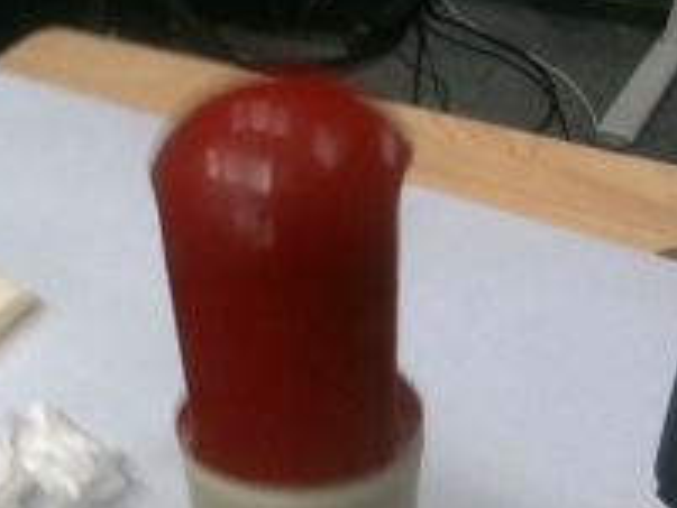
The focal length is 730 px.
Is the spot at (614, 260) further back in the scene than the spot at (412, 21)?
a: No
b: Yes
a

Is the spot at (409, 324) further back in the scene than the spot at (106, 173)?
a: Yes
b: No
b

Is the spot at (85, 173) further back in the scene than the spot at (604, 18)?
a: Yes
b: No
b

Give an estimate of the distance between the spot at (409, 324) and the spot at (604, 18).
a: 3.552 meters
b: 1.663 meters
c: 7.590 meters
b

Is the spot at (587, 375) at less than 0.2 meters from the camera?
a: No
b: Yes
a

